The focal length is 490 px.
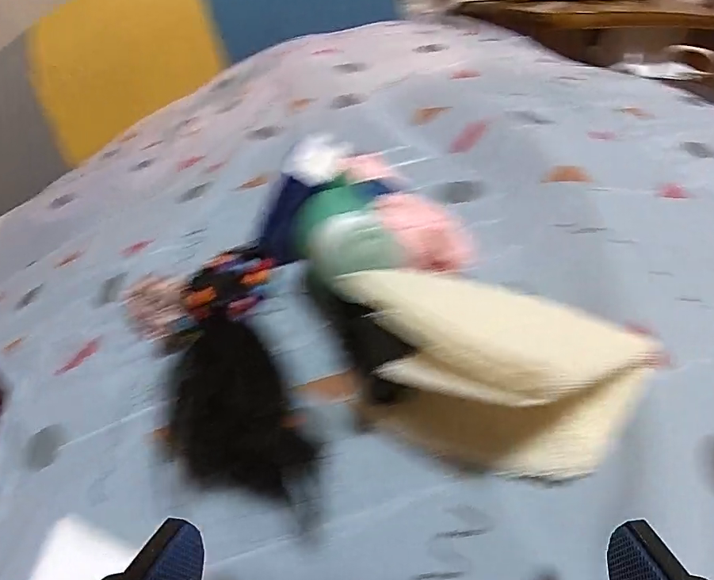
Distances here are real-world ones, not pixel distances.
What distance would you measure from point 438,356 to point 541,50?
63.9 centimetres

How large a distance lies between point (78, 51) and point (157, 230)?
721mm

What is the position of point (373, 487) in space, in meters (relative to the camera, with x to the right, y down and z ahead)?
(0.005, 0.072, 0.169)

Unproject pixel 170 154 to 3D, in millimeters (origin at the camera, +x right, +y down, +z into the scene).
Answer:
(-260, -198, 633)

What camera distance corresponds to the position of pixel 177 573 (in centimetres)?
8.8

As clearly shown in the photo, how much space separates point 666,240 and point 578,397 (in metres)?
0.14

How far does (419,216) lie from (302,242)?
0.06 m

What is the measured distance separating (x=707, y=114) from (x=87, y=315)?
0.57 meters

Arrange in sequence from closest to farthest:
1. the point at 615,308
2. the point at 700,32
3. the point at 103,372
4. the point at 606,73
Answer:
the point at 615,308, the point at 103,372, the point at 606,73, the point at 700,32

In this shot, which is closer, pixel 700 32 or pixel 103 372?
pixel 103 372

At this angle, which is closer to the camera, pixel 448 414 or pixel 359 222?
pixel 448 414

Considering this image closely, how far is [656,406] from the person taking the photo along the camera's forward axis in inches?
6.20

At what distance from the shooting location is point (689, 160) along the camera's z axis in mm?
302

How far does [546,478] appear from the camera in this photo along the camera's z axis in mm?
151

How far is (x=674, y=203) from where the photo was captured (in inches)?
10.26

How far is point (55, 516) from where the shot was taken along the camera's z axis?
0.632 feet

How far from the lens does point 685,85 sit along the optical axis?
1.417 feet

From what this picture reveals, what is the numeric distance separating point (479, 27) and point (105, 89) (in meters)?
0.72

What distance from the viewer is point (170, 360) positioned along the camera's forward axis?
0.867 feet

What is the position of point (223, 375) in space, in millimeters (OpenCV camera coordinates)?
(-55, 33, 193)

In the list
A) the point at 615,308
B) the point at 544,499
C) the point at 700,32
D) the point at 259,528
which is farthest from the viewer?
the point at 700,32

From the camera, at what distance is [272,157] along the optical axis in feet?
1.45

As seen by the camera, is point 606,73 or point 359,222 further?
point 606,73
